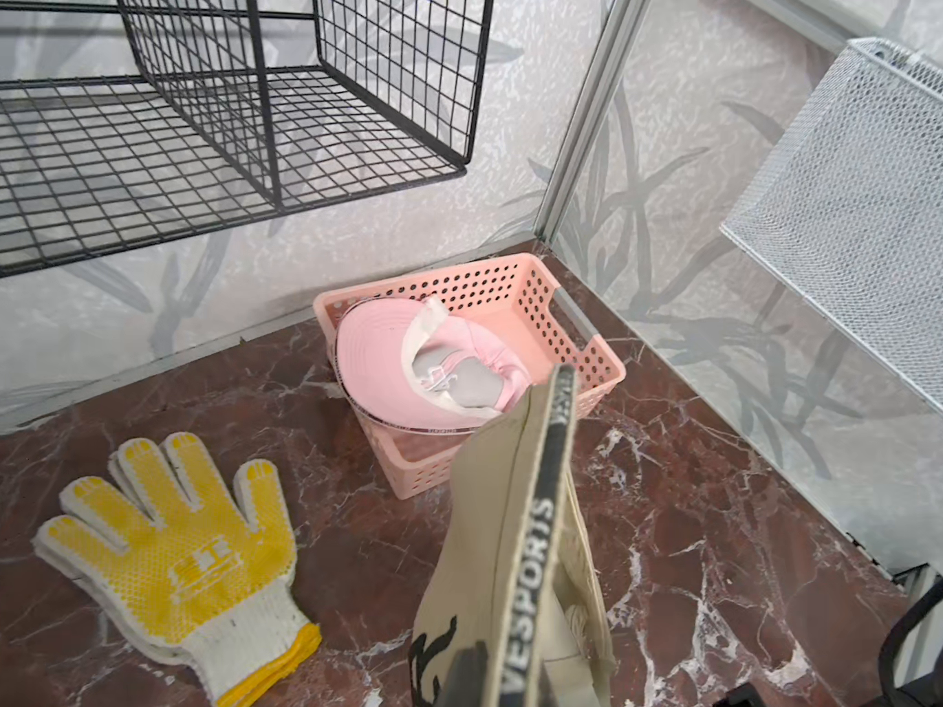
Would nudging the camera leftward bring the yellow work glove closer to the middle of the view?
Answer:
yes
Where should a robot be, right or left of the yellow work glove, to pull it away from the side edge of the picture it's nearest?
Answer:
right
